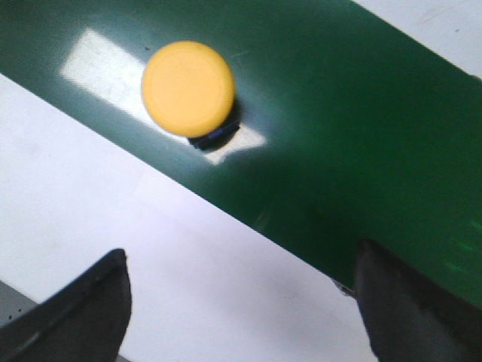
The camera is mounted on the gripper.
how to center the jaws on the yellow button? left or right, up or down, how much
=> left by 2.4 cm, then up by 5.3 cm
From where this photo was taken, how far away is the yellow button?
=> about 15.0 cm
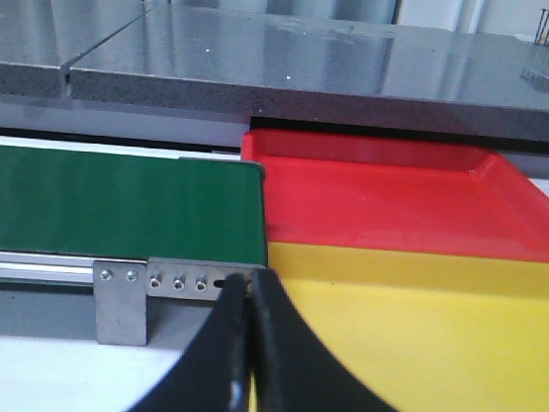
how to center the jaws on the yellow tray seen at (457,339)? left or right, up or down, how much
=> right by 15.0 cm, then down by 16.7 cm
From where this photo was taken, how far away is the yellow tray?
=> about 36.0 cm
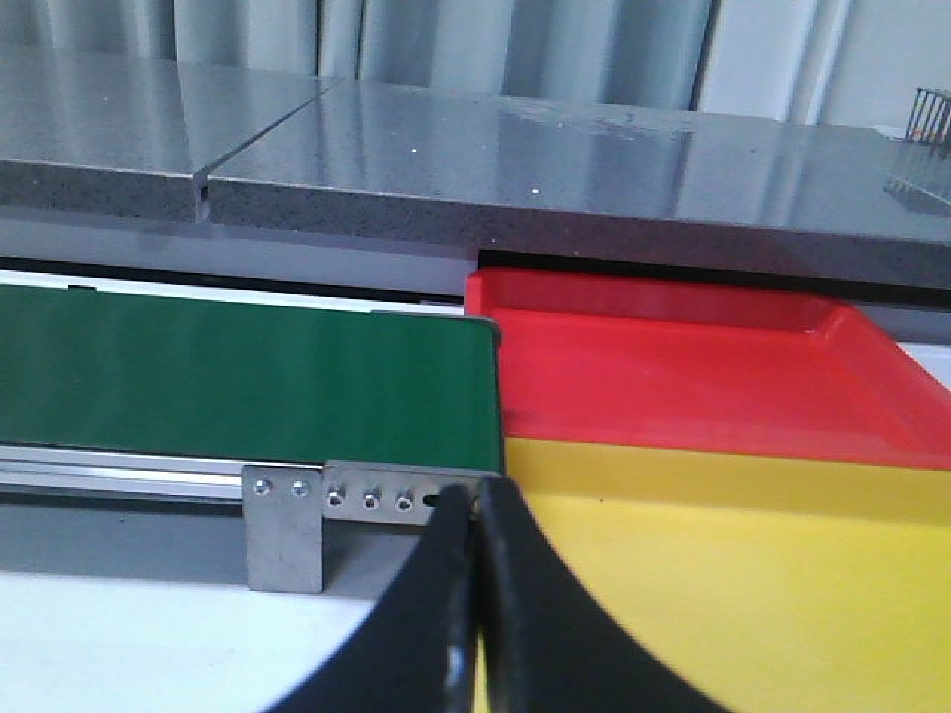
how to center the jaws on the yellow tray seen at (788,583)? left or right, up or down, how much
=> right by 15.0 cm, then down by 16.7 cm
From where this photo was taken, how far away is the yellow tray?
=> about 36.0 cm
